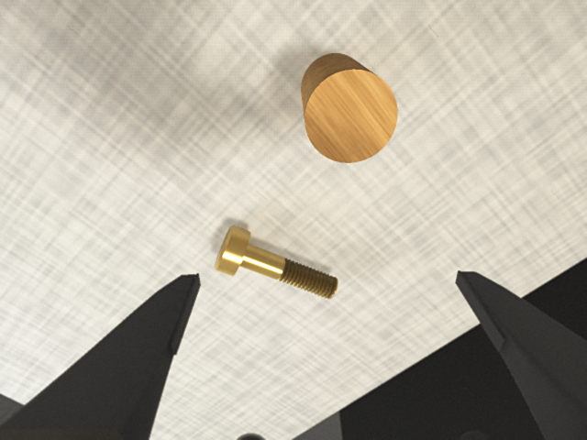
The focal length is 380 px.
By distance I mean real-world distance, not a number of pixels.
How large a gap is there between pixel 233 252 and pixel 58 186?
0.481 ft

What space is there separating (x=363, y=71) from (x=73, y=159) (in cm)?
22.6

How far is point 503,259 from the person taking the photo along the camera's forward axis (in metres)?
0.33

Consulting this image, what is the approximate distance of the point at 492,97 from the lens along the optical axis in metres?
0.27

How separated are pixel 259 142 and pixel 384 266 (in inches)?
5.97

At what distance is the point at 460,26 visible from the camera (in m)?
0.24

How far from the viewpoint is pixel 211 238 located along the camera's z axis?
0.32 meters

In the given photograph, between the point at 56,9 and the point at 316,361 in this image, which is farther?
the point at 316,361

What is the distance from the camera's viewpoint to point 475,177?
0.964 ft

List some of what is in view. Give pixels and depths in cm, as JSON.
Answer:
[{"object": "bolt", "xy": [270, 265], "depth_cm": 29.8}, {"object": "cylinder", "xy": [347, 108], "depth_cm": 18.4}]

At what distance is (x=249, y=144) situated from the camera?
28.1 cm

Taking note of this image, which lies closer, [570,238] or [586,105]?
[586,105]

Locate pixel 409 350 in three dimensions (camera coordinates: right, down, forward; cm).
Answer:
(11.5, 13.0, 38.1)

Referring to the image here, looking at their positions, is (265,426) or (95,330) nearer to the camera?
(95,330)

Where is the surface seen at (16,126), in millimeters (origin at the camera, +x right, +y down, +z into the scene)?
(-198, -67, 274)

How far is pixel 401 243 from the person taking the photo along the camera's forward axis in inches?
12.66

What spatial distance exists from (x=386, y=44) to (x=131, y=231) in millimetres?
239

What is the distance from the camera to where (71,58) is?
9.95 inches
